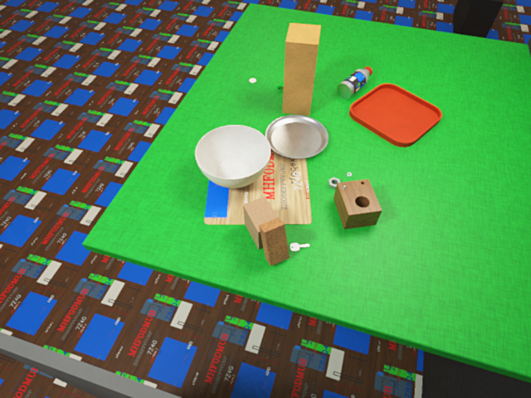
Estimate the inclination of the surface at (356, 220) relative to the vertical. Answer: 0 degrees.
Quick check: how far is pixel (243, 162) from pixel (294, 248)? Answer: 276 mm.
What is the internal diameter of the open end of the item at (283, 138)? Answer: 166 mm.
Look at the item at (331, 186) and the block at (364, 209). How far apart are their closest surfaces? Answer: 23 mm.
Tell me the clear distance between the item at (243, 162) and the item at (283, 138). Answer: 50 mm.
